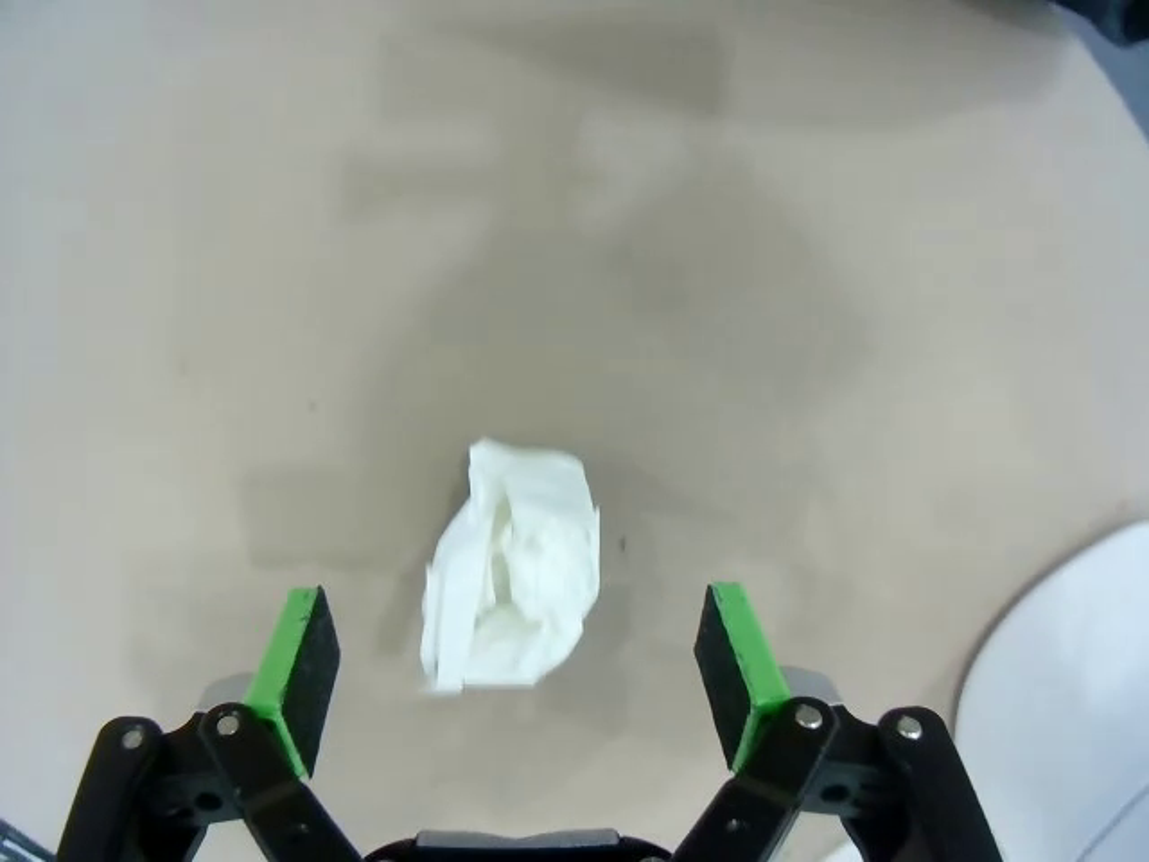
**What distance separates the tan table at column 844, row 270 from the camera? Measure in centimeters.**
~14.8 cm

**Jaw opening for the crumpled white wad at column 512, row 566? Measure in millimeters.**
~41 mm

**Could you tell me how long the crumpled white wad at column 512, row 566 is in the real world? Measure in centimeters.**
~6.0 cm

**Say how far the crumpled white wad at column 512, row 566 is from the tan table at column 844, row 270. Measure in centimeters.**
~10.9 cm

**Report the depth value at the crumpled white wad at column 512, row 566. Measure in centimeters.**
~15.3 cm

